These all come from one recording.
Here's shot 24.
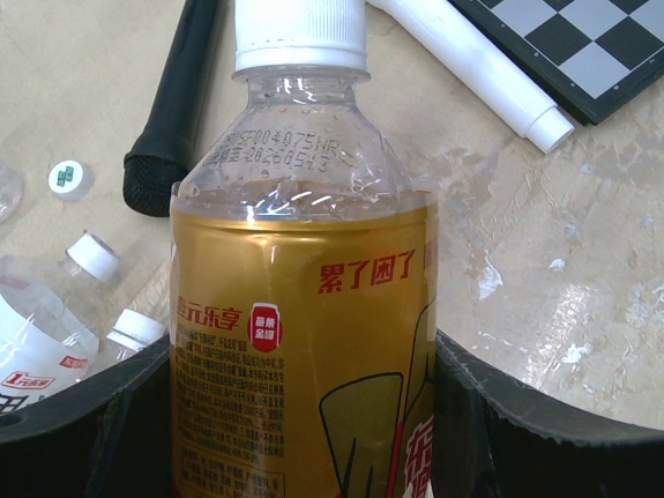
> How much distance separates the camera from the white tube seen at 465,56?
328 millimetres
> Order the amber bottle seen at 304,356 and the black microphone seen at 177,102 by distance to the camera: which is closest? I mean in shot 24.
the amber bottle
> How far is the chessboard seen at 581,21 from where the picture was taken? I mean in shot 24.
335 millimetres
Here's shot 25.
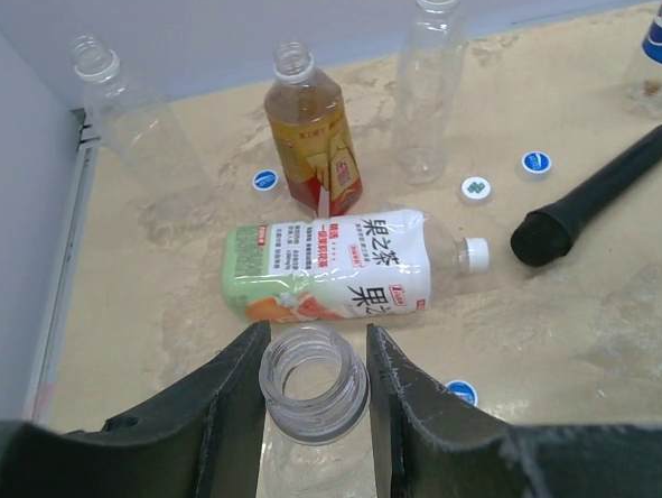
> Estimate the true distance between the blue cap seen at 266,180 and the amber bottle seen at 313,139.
140 millimetres
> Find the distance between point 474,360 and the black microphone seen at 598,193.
194 millimetres
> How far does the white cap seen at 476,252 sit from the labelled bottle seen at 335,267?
119 millimetres
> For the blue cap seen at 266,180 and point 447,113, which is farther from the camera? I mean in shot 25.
the blue cap seen at 266,180
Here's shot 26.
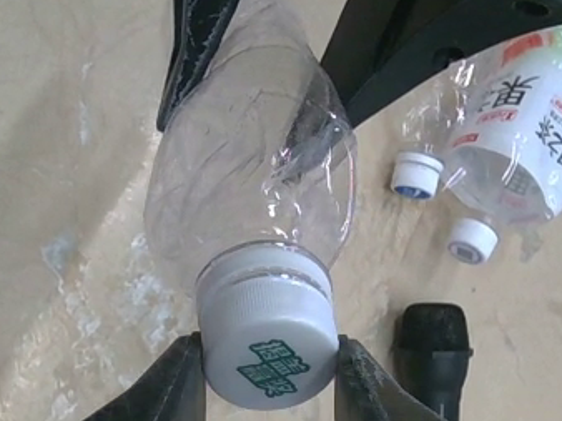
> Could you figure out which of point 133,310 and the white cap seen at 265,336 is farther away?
point 133,310
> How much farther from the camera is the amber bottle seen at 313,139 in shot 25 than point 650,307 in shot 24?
77 millimetres
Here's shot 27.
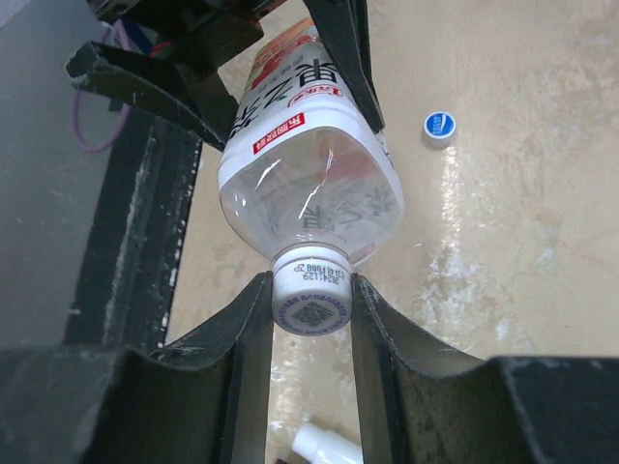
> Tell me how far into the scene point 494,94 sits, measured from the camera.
369 millimetres
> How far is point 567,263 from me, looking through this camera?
321 millimetres
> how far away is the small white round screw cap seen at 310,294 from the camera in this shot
128 millimetres
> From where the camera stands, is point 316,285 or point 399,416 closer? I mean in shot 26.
point 399,416
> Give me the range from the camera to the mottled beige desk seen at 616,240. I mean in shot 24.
301 millimetres
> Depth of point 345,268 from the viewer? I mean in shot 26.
429 millimetres
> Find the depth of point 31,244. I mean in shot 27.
426 millimetres
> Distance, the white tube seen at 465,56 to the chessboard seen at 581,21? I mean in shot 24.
94 millimetres
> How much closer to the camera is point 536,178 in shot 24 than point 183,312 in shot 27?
57 millimetres
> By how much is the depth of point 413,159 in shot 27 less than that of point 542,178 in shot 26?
62 millimetres
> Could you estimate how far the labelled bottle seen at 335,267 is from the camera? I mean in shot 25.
349 millimetres
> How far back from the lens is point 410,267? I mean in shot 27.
346 millimetres
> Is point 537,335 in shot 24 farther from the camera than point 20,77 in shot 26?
nope
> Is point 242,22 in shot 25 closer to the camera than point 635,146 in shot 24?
nope
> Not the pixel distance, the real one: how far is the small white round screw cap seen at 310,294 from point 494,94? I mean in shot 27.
339 millimetres
